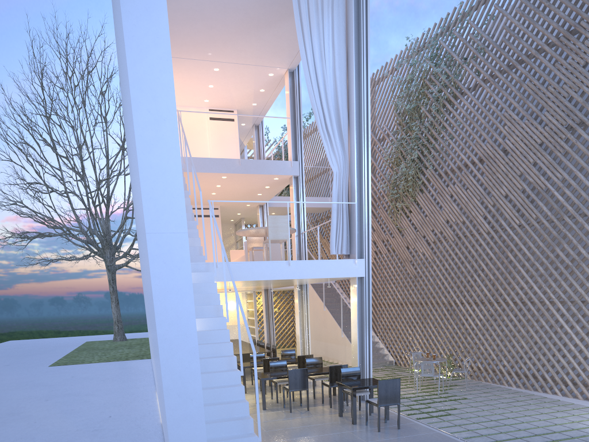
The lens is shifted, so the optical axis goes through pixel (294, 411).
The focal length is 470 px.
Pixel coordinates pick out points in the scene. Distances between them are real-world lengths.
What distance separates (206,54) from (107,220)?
1008 cm

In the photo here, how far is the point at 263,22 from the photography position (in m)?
4.70

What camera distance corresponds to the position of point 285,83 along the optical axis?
6061mm

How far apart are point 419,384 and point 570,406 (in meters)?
1.70

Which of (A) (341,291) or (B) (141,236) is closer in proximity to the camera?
(B) (141,236)

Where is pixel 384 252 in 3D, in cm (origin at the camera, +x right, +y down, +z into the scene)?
(134, -236, 704)

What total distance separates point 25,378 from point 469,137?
23.6ft

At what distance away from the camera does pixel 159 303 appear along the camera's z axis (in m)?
2.27

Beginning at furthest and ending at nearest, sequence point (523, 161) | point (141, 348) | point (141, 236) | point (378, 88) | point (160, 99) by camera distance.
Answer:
point (141, 348) > point (378, 88) > point (523, 161) > point (141, 236) > point (160, 99)

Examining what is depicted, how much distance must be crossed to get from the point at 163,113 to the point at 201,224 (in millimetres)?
5795

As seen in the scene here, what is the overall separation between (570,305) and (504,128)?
2005mm

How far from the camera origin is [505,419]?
13.0 ft

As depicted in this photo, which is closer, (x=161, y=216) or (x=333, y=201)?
(x=161, y=216)

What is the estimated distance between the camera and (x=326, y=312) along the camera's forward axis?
7.78m

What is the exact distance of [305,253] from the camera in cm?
621

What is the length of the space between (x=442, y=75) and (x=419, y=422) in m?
4.39

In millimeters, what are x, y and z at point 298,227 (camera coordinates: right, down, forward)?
(56, -2396, 6172)

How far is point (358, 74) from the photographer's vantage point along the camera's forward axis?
4.21 metres

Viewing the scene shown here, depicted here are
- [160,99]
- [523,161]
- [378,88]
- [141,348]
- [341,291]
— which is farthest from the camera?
[141,348]

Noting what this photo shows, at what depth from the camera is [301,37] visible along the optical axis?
404 centimetres

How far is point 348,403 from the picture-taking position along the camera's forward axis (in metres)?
4.79

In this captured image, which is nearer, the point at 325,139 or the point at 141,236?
the point at 141,236

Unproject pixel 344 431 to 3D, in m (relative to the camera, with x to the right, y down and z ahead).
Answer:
(0.40, 0.16, 3.80)
